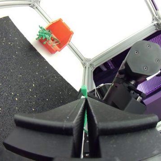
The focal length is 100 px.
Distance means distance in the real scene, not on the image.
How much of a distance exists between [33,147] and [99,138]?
1.10 inches

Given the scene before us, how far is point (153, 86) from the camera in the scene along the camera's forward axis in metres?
3.063

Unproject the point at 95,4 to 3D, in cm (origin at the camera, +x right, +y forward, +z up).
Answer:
(9.9, 57.7, 54.3)

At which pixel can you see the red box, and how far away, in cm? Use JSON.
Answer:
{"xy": [57, 35], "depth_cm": 63.4}

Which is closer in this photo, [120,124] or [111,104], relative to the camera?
[120,124]

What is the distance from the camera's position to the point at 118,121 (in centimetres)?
4.0

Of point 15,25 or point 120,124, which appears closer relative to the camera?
point 120,124

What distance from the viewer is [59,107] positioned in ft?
0.218

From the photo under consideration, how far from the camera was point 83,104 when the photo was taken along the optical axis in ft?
0.275

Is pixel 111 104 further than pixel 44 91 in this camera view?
No

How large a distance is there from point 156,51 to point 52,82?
0.389 metres

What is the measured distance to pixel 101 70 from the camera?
1.406m

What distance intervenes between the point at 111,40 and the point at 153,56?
2.231 ft

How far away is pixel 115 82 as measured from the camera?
0.206 m

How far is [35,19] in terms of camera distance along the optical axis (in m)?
0.532

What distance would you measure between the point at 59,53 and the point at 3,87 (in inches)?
16.87

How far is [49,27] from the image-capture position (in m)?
0.471

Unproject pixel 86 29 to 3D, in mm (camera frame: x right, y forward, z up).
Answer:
(43, 706, 391)
